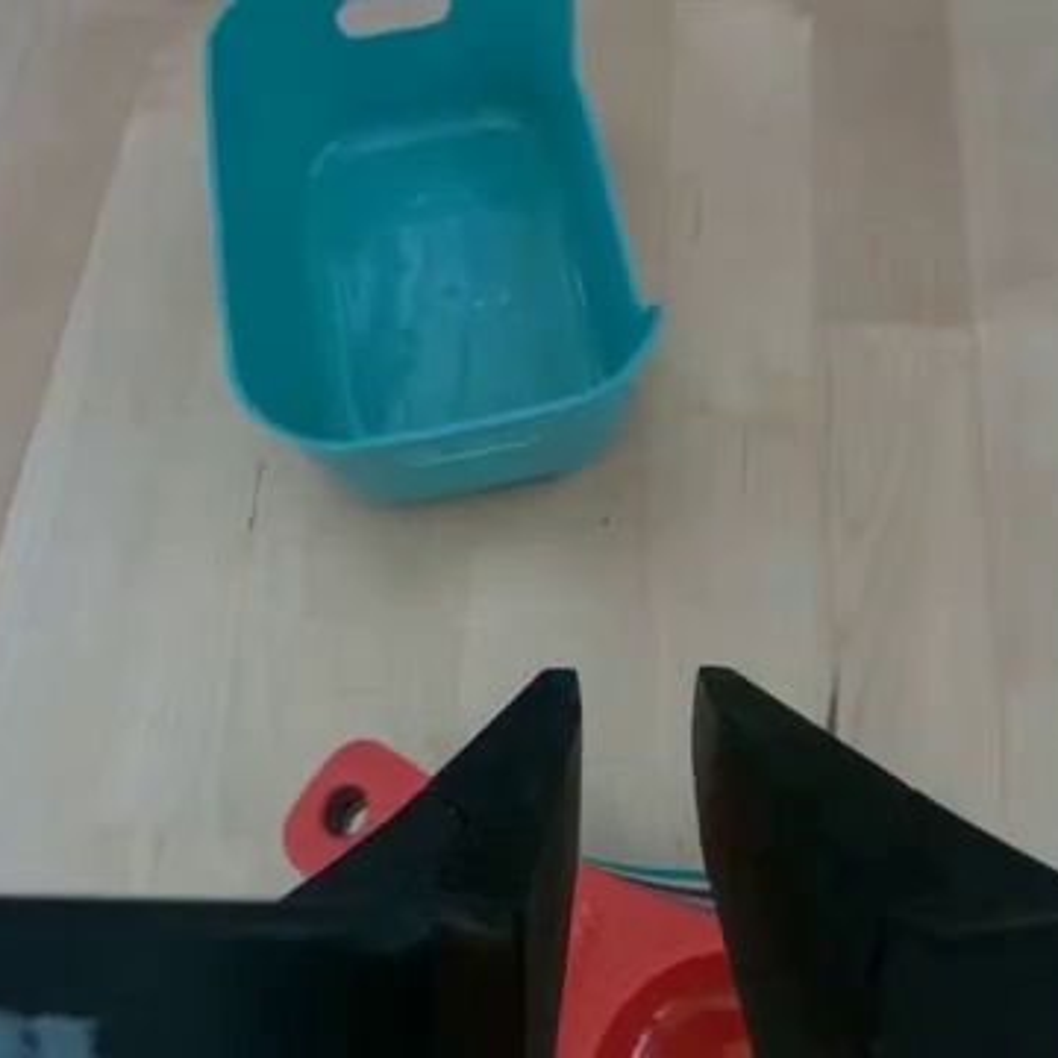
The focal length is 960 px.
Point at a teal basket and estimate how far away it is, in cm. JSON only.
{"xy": [427, 265], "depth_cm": 30.2}
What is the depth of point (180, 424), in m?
0.29
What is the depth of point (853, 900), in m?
0.06
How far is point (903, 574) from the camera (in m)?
0.26
